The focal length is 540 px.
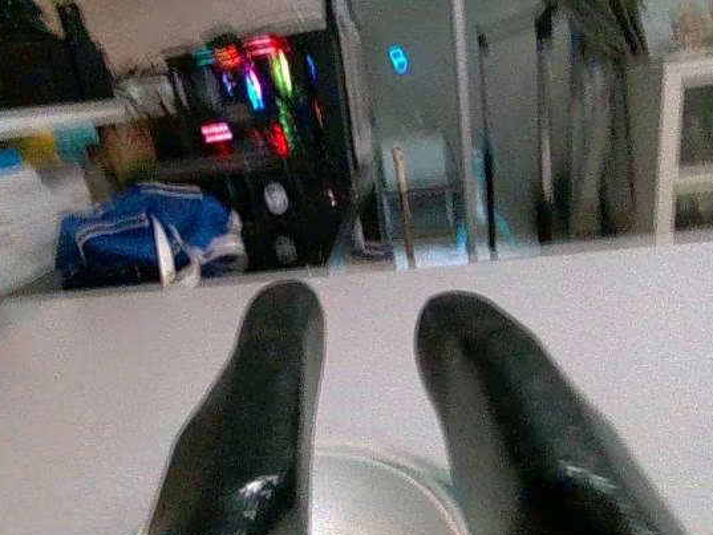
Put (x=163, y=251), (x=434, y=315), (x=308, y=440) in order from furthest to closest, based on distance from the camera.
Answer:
1. (x=163, y=251)
2. (x=434, y=315)
3. (x=308, y=440)

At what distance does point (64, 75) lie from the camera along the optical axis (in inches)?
41.01

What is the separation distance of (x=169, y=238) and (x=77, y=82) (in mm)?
478

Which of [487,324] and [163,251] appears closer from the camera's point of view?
[487,324]

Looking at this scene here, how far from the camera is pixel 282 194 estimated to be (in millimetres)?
1009

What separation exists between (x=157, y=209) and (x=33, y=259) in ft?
0.962

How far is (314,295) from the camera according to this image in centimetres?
9.4

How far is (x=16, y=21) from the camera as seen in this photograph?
3.395ft

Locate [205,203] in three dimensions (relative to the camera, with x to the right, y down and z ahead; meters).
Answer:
(-0.267, -0.112, 0.932)

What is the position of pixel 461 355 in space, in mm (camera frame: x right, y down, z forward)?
(16, 13, 82)

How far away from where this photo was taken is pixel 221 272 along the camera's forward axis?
0.897 meters

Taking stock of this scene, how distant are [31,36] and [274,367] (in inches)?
46.74

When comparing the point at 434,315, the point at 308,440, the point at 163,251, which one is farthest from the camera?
the point at 163,251

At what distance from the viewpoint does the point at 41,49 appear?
99.5cm

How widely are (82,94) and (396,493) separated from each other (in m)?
1.118

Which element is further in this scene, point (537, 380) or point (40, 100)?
point (40, 100)

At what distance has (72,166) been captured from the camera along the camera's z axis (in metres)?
1.076

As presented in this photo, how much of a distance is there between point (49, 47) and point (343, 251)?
2.319ft

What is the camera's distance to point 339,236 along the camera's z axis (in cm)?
94.3

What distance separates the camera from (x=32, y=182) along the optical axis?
97.4 cm

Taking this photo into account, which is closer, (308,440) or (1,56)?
(308,440)

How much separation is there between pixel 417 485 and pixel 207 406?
188 millimetres

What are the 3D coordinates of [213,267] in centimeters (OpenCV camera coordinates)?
(-23.9, 0.0, 88.4)
